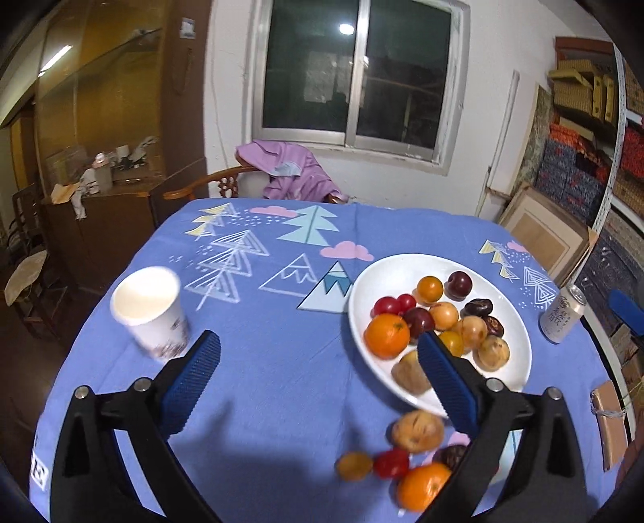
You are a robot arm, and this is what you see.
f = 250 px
Let me know the depth of the spot at pixel [299, 55]. I need it in cm. No need to be exact.
approximately 100 centimeters
is the camera less than 50 centimeters away from the spot at pixel [399, 134]
Answer yes or no.
no
Can you tell how much farther the camera is from the spot at pixel [309, 68] than from the spot at pixel [353, 385]? I need it in cm. No need to be exact.
approximately 82 centimeters
